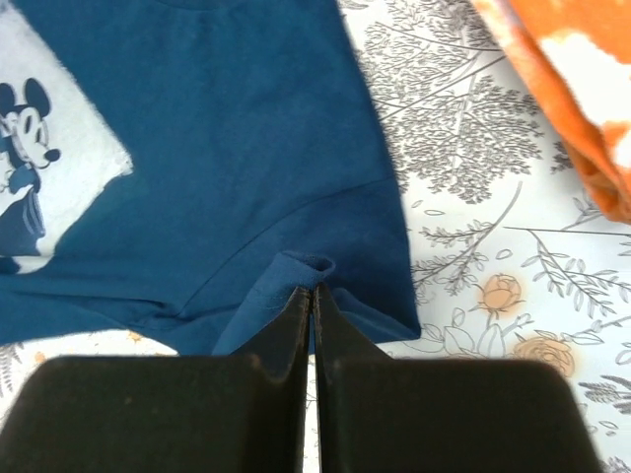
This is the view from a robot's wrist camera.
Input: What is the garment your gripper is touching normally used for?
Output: Wearing as clothing
Input: Depth estimate for the spot at (582,89), please. Measure in m. Roughly is fine. Format: JSON
Output: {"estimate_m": 0.12}
Input: How far away from the viewer does the navy t-shirt at (227,148) sit? Measure in m. Roughly is fine. Format: JSON
Output: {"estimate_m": 0.23}
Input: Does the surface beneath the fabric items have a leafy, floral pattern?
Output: Yes, it does.
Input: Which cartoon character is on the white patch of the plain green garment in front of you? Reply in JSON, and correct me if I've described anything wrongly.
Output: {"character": "Mickey Mouse", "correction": "The garment is dark blue, not green."}
